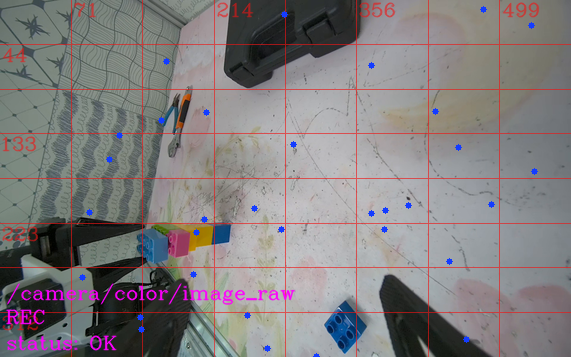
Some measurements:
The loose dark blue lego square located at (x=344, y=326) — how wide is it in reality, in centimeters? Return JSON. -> {"estimate_cm": 3.7}
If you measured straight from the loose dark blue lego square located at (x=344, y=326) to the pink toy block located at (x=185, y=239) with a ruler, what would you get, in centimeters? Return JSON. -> {"estimate_cm": 24.0}
